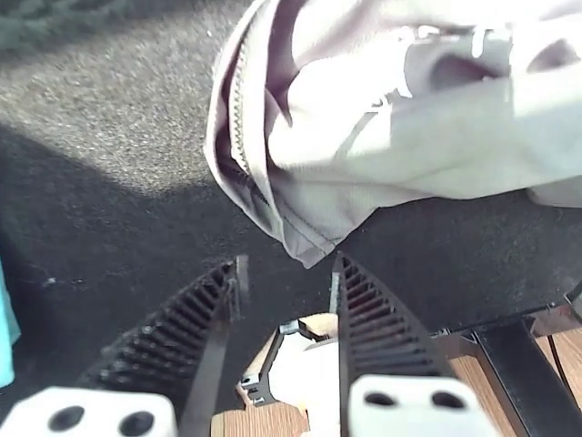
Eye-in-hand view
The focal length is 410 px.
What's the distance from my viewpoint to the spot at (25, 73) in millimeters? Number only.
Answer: 160
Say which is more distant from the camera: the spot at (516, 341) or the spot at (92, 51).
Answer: spot at (516, 341)
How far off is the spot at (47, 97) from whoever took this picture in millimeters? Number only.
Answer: 166
